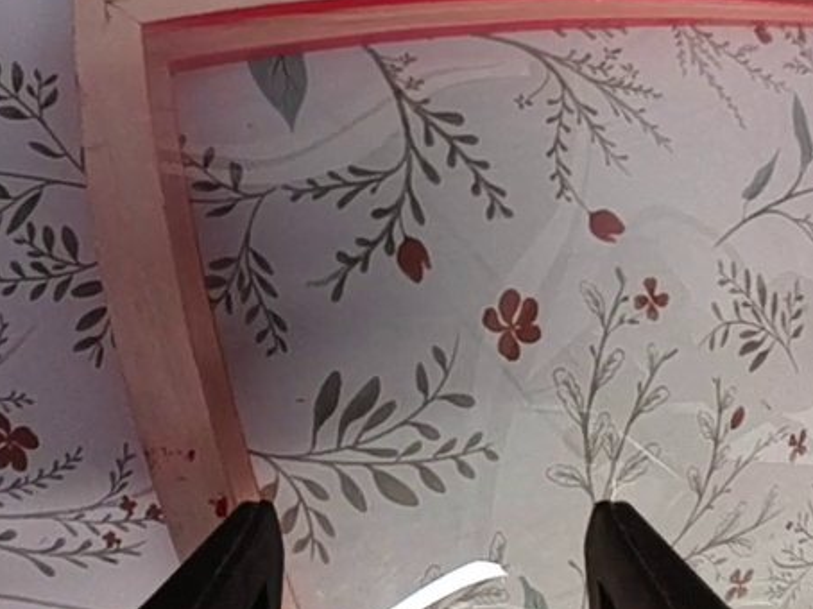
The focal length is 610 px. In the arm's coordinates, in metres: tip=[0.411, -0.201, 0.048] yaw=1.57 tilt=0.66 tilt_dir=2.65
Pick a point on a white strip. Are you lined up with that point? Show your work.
White strip: at (477, 572)
Spot straight below the gripper: (368, 464)
Offset right in the image ≈ 0.028 m
Offset up in the image ≈ -0.033 m
Image right, in the arm's axes = (cos(yaw), sin(yaw)) = (cos(1.57), sin(1.57)) = (0.001, 1.000)
Image up, in the arm's axes = (-sin(yaw), cos(yaw)) = (-1.000, 0.001)
Move = offset right × image right + offset up × image up = 0.028 × (0.001, 1.000) + (-0.033) × (-1.000, 0.001) = (0.033, 0.028) m
New position = tip + move = (0.411, -0.201) + (0.033, 0.028) = (0.444, -0.173) m
Length of the move = √(0.033² + 0.028²) = 0.043 m
Lined up (within 0.02 m)? 0.043 ≥ 0.02, so no
